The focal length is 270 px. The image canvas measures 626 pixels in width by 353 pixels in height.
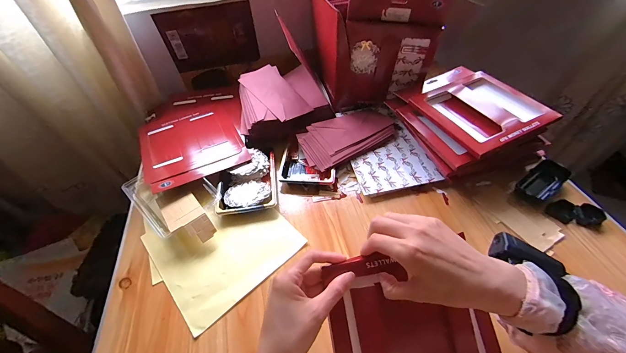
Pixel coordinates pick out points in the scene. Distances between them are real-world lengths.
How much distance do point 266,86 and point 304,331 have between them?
519 mm

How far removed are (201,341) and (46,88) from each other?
704mm

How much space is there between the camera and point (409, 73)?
608 mm

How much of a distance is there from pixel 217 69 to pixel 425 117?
59.3cm

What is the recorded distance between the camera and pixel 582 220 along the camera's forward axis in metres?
0.463

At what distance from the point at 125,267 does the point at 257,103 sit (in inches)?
15.57

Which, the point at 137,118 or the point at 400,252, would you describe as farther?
the point at 137,118

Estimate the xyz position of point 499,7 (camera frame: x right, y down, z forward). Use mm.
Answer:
(687, -621, 1000)

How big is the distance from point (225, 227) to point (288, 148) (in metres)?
0.216

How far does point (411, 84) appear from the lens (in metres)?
0.624

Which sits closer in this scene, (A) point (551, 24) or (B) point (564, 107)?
(A) point (551, 24)

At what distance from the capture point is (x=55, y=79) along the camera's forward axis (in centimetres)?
64.8

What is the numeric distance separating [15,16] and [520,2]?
57.01 inches

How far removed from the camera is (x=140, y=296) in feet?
1.404

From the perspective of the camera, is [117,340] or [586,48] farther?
[586,48]

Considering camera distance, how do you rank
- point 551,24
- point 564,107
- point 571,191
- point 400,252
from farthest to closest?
1. point 564,107
2. point 551,24
3. point 571,191
4. point 400,252

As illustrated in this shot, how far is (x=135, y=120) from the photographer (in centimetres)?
71.5

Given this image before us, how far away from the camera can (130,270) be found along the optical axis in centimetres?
45.6

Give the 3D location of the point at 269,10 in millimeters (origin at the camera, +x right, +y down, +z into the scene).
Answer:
(-109, -419, 687)

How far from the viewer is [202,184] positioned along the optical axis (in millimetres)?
530

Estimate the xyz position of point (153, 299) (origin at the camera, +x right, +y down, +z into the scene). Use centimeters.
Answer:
(-25.0, 19.1, 42.4)

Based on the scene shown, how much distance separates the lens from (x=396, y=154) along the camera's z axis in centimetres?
57.8

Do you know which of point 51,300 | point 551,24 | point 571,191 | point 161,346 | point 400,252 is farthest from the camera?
point 551,24
